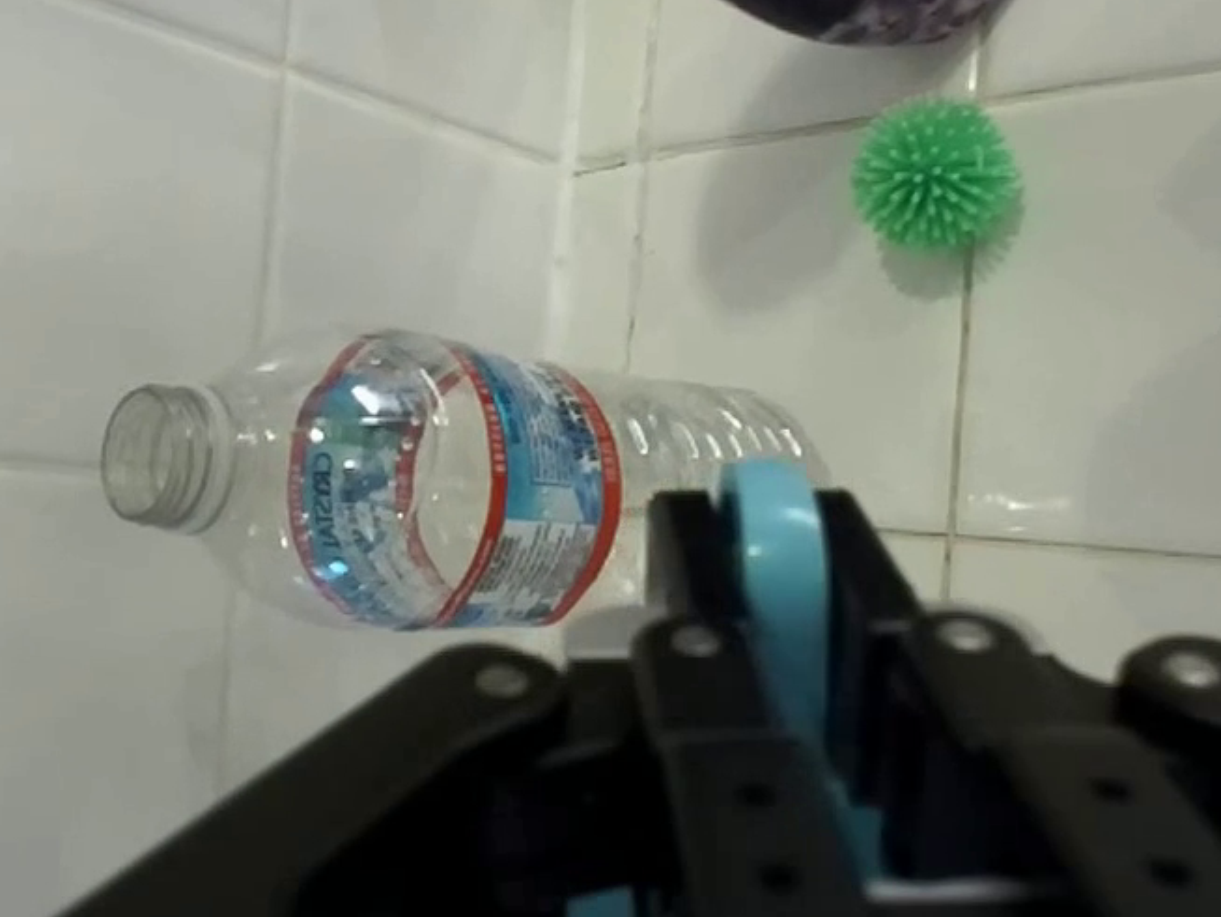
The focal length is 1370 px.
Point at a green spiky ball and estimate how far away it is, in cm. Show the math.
Location: (934, 163)
Edges: (854, 174), (1018, 174)
Span in the image = 1018 − 854 = 164 px
Physical span ≈ 3.9 cm
Depth = focal length × physical span / span in the image = 1370 × 3.9 / 164 = 32.6 cm
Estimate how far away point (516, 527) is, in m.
0.28
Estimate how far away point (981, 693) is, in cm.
11.7
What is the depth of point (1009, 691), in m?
0.12
